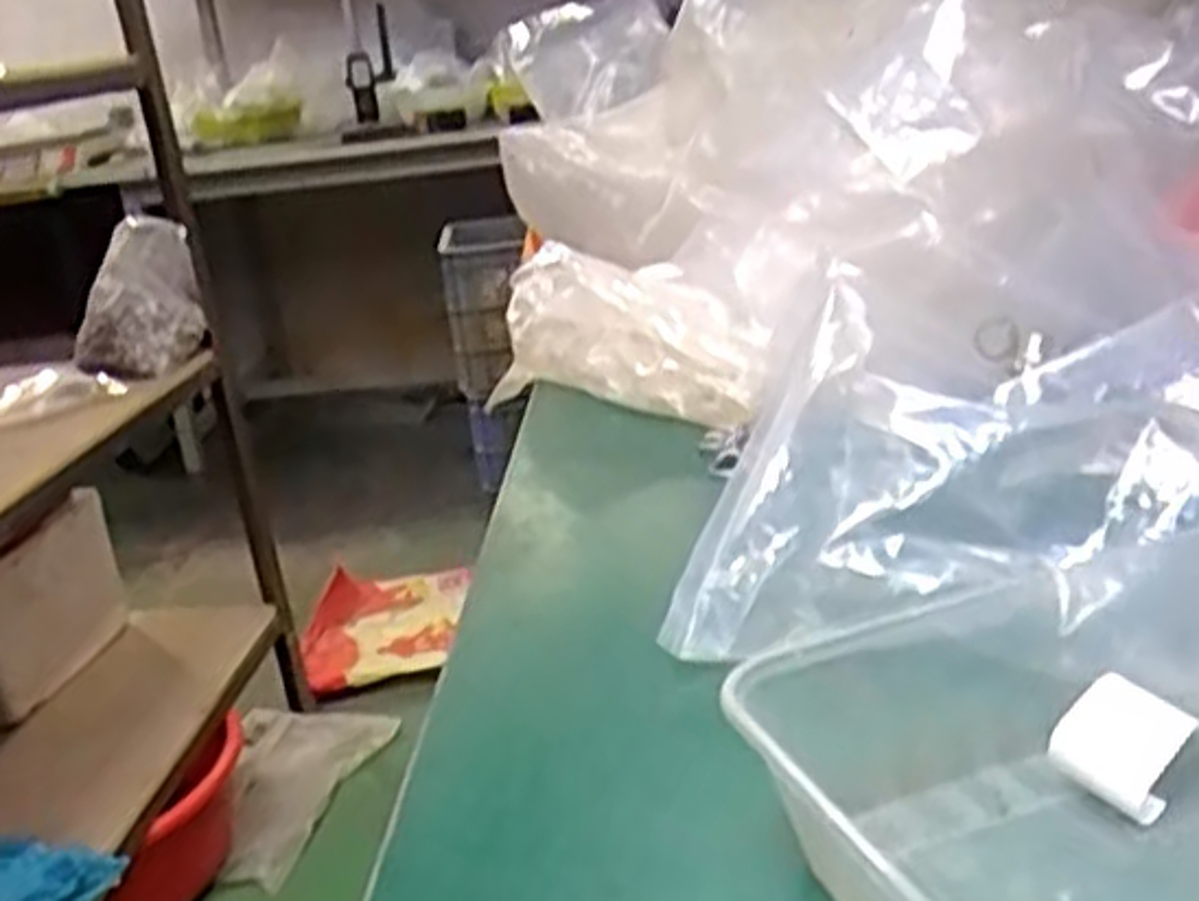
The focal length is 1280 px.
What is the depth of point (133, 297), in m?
1.673
